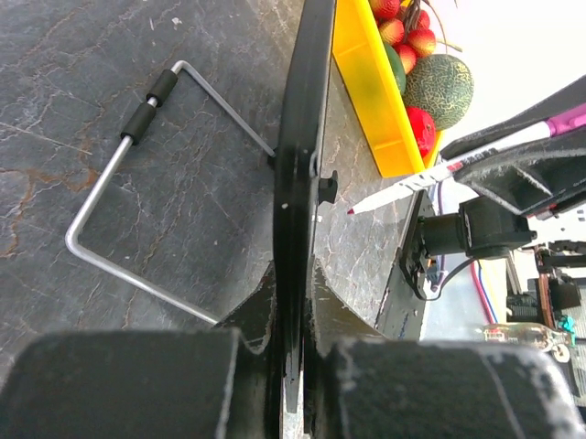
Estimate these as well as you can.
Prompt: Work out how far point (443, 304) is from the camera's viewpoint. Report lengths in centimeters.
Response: Maybe 64.1 centimeters.

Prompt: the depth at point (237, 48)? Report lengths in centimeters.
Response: It's about 29.5 centimeters away.

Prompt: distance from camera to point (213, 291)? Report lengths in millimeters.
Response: Maybe 235 millimeters.

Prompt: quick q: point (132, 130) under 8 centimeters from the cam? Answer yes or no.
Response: no

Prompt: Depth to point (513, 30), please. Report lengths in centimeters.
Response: It's roughly 60.9 centimeters from the lens.

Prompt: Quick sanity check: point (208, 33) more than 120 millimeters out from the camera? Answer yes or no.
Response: yes

